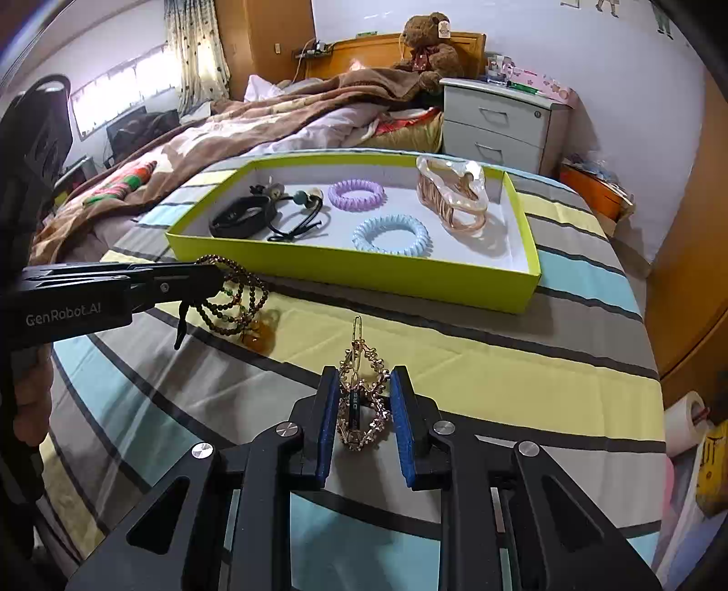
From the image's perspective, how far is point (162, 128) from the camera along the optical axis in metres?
1.514

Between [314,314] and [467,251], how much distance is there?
117 mm

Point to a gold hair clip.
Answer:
(362,400)

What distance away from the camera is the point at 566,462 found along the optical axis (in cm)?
9.2

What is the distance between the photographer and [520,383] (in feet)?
0.406

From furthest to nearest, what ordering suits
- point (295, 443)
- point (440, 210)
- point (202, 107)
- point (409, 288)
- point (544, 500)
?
point (202, 107), point (440, 210), point (409, 288), point (295, 443), point (544, 500)

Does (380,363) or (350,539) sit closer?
(350,539)

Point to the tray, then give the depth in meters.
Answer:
[364, 273], 0.161 meters

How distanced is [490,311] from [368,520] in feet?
0.427

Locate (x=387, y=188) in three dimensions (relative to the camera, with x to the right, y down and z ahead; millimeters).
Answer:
(25, -115, 257)

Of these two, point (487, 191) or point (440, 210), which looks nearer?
point (440, 210)

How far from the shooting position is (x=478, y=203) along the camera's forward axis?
17.6 centimetres

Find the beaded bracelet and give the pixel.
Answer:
[237,296]

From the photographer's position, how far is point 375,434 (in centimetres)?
11.6

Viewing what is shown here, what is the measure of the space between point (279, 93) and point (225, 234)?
5.517 ft

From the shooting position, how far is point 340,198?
0.770 ft

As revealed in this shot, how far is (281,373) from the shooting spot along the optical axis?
0.140 m

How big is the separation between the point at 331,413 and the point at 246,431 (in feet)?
0.203

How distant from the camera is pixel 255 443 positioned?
0.069 m

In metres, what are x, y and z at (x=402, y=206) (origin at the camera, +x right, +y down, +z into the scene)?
(0.036, -0.086, 0.233)
